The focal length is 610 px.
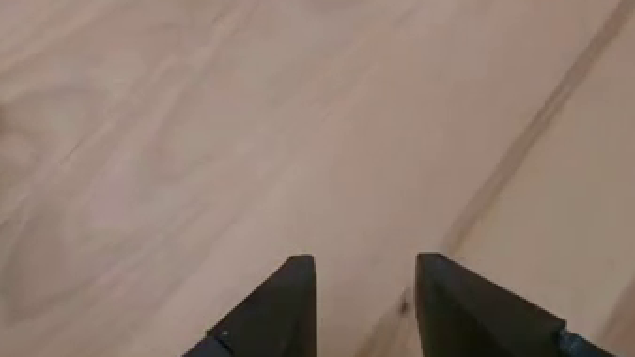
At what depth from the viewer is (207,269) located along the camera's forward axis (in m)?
0.158

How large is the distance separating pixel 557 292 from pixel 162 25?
0.132 metres

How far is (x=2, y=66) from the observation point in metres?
0.168

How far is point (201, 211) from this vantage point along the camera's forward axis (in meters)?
0.162

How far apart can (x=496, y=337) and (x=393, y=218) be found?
93mm

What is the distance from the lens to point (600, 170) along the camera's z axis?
17.2 centimetres

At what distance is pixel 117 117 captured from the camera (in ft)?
0.547

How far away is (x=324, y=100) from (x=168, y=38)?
0.158 feet

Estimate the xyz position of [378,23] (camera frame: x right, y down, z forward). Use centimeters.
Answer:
(1.8, -4.5, 17.9)

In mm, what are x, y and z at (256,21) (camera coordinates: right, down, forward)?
(-18, -46, 177)

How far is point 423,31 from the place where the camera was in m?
0.179

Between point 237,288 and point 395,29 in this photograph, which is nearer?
point 237,288

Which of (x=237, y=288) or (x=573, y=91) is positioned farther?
(x=573, y=91)

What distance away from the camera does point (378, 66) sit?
0.576ft

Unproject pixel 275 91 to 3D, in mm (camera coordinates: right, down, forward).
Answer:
(-12, -25, 172)

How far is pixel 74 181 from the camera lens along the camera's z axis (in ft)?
0.529

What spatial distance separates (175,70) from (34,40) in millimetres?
41

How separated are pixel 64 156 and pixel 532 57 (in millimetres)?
136

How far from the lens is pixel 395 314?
0.158m

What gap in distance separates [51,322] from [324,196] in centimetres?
7.7
